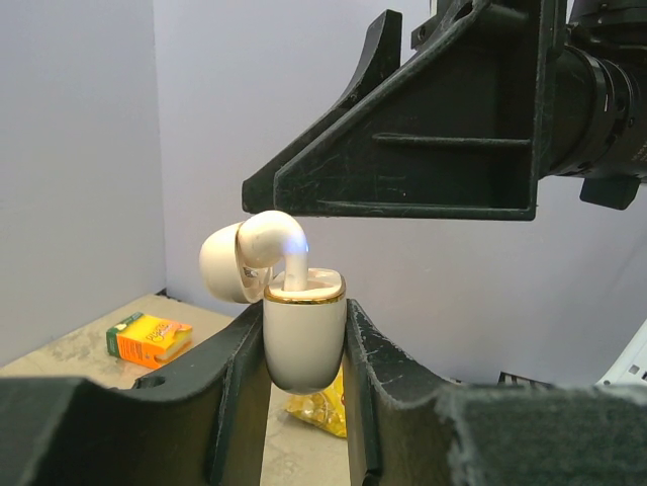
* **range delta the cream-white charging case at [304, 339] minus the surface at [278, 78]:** -588 mm
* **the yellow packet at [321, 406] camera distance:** 553 mm
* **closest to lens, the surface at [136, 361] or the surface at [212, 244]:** The surface at [212, 244]
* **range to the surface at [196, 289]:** 889 mm
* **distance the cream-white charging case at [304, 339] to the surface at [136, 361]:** 630 mm
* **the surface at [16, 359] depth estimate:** 614 mm
